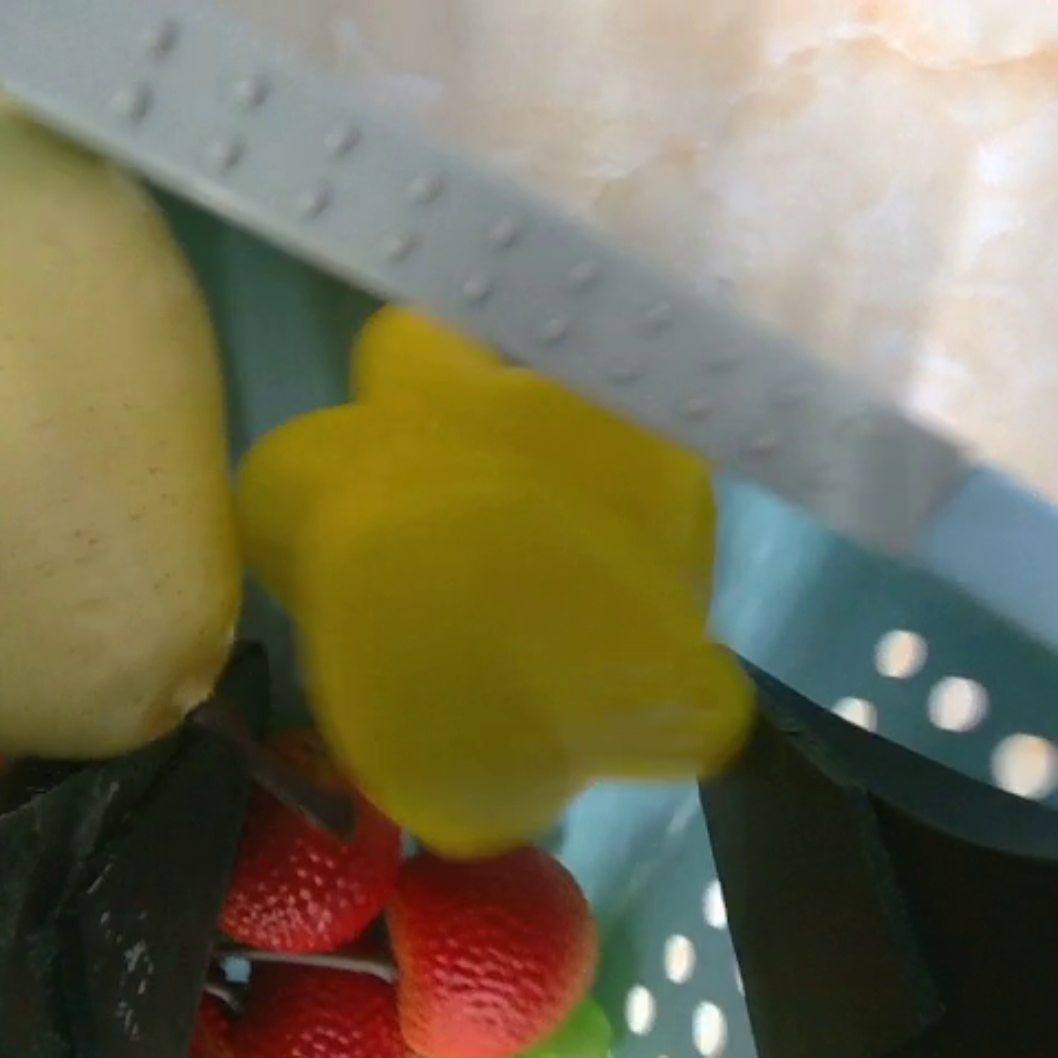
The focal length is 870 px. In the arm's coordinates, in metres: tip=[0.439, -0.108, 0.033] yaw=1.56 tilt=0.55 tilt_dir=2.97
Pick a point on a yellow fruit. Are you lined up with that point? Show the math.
Yellow fruit: pixel (16, 538)
Going straight down, the gripper lands at: (476, 653)
Offset right in the picture ≈ -0.051 m
Offset up in the picture ≈ 0.037 m
Picture right, in the arm's axes = (cos(yaw), sin(yaw)) = (cos(1.56), sin(1.56)) = (0.011, 1.000)
Picture up, in the arm's axes = (-sin(yaw), cos(yaw)) = (-1.000, 0.011)
Move = offset right × picture right + offset up × picture up = -0.051 × (0.011, 1.000) + 0.037 × (-1.000, 0.011) = (-0.038, -0.051) m
New position = tip + move = (0.439, -0.108) + (-0.038, -0.051) = (0.401, -0.159) m
Distance to move = √((-0.038)² + (-0.051)²) = 0.064 m
Lined up (within 0.02 m)? 0.064 ≥ 0.02, so no
